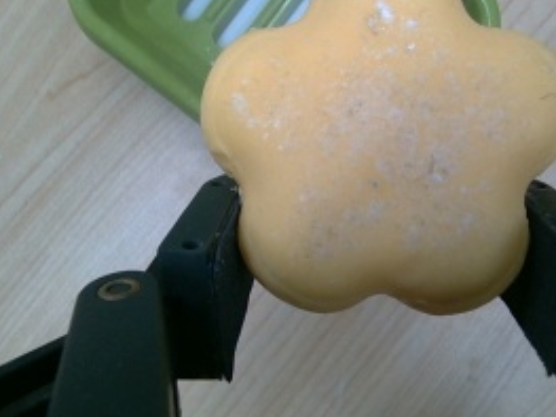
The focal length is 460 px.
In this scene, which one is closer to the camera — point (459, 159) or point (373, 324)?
point (459, 159)

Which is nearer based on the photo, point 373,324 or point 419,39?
point 419,39

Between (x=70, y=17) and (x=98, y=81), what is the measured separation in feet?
0.09

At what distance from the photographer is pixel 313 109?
0.07 meters

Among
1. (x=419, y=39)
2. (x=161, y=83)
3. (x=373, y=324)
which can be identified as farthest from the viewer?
(x=373, y=324)

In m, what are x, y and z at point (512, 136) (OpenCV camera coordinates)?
(0.036, -0.011, 0.066)

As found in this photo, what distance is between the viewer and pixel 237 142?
0.07 meters

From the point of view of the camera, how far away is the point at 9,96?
0.20 metres

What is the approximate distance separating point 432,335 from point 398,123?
0.14 m

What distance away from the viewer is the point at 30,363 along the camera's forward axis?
0.07m

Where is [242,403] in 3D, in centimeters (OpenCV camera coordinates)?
(-1.4, 8.0, 19.1)

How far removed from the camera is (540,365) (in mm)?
178

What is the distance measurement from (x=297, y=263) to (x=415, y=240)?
0.02 m

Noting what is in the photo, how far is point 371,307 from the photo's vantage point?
0.18 m

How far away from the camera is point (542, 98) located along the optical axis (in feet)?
0.21

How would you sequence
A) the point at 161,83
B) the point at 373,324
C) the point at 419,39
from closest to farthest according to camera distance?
the point at 419,39
the point at 161,83
the point at 373,324

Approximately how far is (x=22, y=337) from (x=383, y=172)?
0.20 m

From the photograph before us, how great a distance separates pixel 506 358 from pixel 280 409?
95 millimetres

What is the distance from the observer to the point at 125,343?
0.06 meters

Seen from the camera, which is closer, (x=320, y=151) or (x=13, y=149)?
(x=320, y=151)

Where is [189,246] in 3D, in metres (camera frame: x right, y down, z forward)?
(-0.014, 0.006, 0.075)

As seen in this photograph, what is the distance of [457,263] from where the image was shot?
0.07m
